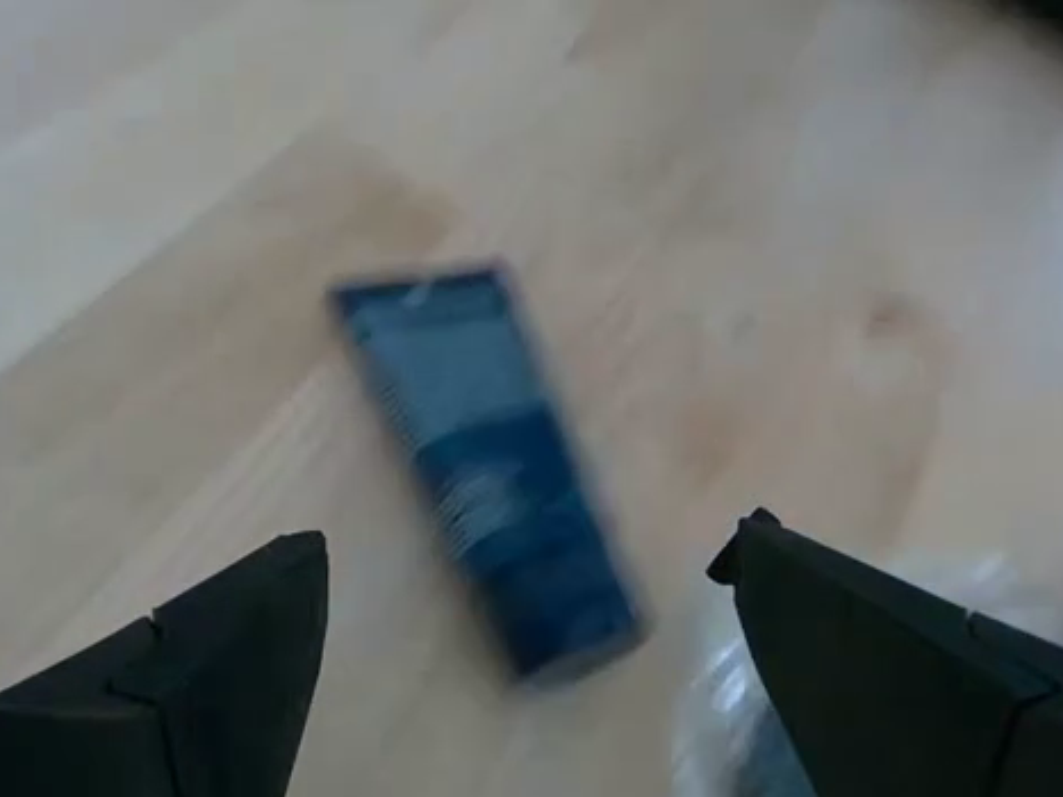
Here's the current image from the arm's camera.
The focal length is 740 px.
Set the gripper width for the dark blue tube: how wide is it? Reply in plain English. 3.0 centimetres wide.
distance from camera to the dark blue tube? Reply in plain English. Somewhere near 16.0 centimetres.
Could you tell me how long the dark blue tube is in the real world? Reply in plain English. 9.5 centimetres end to end.
